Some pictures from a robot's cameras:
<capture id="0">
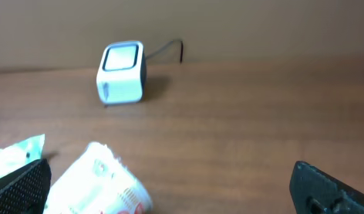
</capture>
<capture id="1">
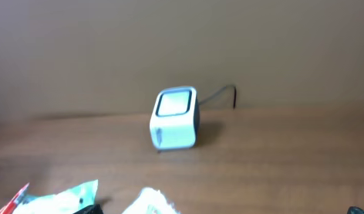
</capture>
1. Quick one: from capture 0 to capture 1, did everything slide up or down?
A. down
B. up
A
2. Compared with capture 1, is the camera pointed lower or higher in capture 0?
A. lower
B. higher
A
